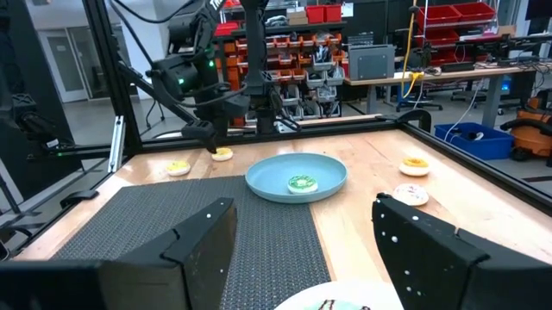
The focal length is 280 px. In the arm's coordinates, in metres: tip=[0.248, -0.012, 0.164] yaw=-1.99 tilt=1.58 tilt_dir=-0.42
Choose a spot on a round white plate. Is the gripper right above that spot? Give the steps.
Round white plate: pixel (373, 294)
Going straight down, the gripper lands: below the picture
Gap right in the picture ≈ 0.060 m
Gap up in the picture ≈ 0.097 m
Picture right, in the arm's axes = (cos(yaw), sin(yaw)) = (cos(-1.99), sin(-1.99)) = (-0.407, -0.913)
Picture up, in the arm's axes = (-sin(yaw), cos(yaw)) = (0.913, -0.407)
Move = gap right × picture right + gap up × picture up = 0.060 × (-0.407, -0.913) + 0.097 × (0.913, -0.407) = (0.064, -0.094) m
Target = tip + move = (0.248, -0.012) + (0.064, -0.094) = (0.312, -0.106) m
Length of the move = √(0.064² + (-0.094)²) = 0.114 m
Lined up (within 0.02 m)? 0.114 ≥ 0.02, so no
